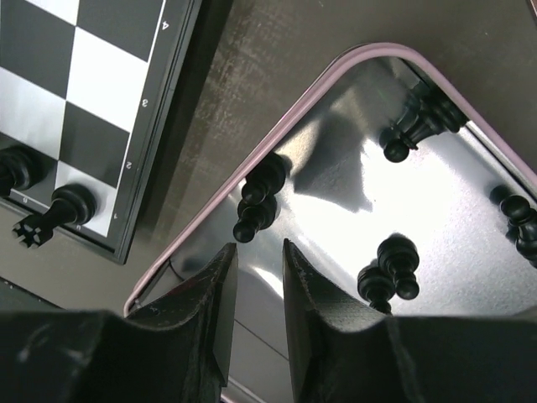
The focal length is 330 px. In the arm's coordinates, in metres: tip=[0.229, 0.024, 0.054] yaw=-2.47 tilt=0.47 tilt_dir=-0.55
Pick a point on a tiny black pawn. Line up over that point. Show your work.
Tiny black pawn: pixel (258, 217)
Where the gripper would land: (270, 219)
Error right in the image ~ -0.005 m
Error up in the image ~ 0.004 m
Image right, in the arm's axes = (cos(yaw), sin(yaw)) = (cos(-2.47), sin(-2.47)) = (-0.783, -0.622)
Image up, in the arm's axes = (-sin(yaw), cos(yaw)) = (0.622, -0.783)
Move = error right * image right + error up * image up = -0.005 * (-0.783, -0.622) + 0.004 * (0.622, -0.783) = (0.006, 0.000) m
New position = tip + move = (0.229, 0.024) + (0.006, 0.000) = (0.235, 0.024) m
Length of the move = sqrt(0.006**2 + 0.000**2) = 0.006 m
Already lined up (within 0.02 m)? 0.006 < 0.02, so yes
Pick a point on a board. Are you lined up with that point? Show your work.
Board: pixel (90, 67)
Where the gripper would land: (270, 219)
Error right in the image ~ -0.084 m
Error up in the image ~ 0.074 m
Image right, in the arm's axes = (cos(yaw), sin(yaw)) = (cos(-2.47), sin(-2.47)) = (-0.783, -0.622)
Image up, in the arm's axes = (-sin(yaw), cos(yaw)) = (0.622, -0.783)
Move = error right * image right + error up * image up = -0.084 * (-0.783, -0.622) + 0.074 * (0.622, -0.783) = (0.112, -0.006) m
New position = tip + move = (0.229, 0.024) + (0.112, -0.006) = (0.341, 0.018) m
Length of the move = sqrt(0.112**2 + (-0.006)**2) = 0.112 m
Lined up (within 0.02 m)? 0.112 >= 0.02, so no
